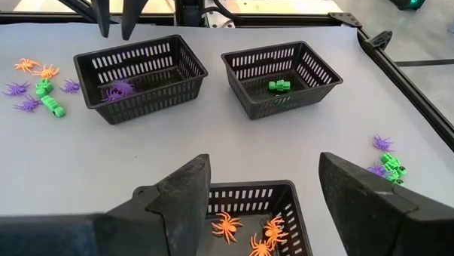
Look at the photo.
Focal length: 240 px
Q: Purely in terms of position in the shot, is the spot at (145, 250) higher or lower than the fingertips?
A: lower
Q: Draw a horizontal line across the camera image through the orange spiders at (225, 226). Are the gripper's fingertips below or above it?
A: above
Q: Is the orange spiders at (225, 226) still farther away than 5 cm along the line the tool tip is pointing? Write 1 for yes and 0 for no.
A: 1
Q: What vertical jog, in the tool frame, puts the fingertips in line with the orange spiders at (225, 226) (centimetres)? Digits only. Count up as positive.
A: -13.6
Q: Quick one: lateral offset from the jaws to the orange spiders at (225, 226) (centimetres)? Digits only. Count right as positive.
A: -2.6
